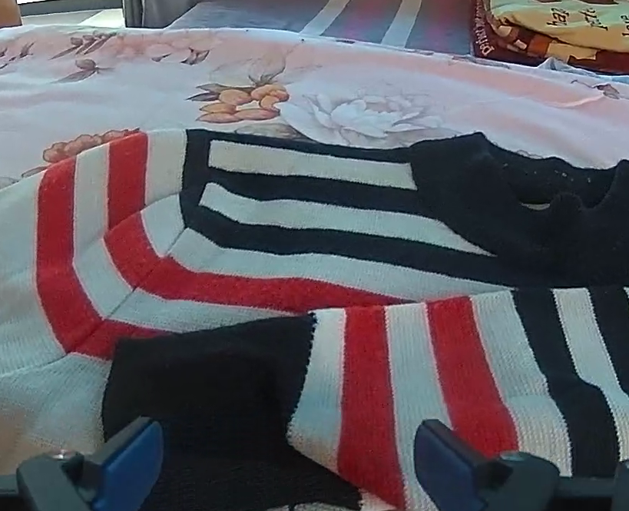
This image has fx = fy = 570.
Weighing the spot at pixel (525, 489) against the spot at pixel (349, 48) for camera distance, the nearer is the spot at pixel (525, 489).
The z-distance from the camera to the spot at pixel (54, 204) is 0.269 meters.
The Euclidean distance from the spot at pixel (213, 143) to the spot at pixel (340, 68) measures 0.152 meters.
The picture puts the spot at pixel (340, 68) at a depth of 0.412 meters.
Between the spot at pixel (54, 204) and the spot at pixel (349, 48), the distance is 0.272 meters.
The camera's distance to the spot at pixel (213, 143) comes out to 0.305 meters.
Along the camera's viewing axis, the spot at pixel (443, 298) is 0.233 meters out.
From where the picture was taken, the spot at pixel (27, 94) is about 0.407 meters away.
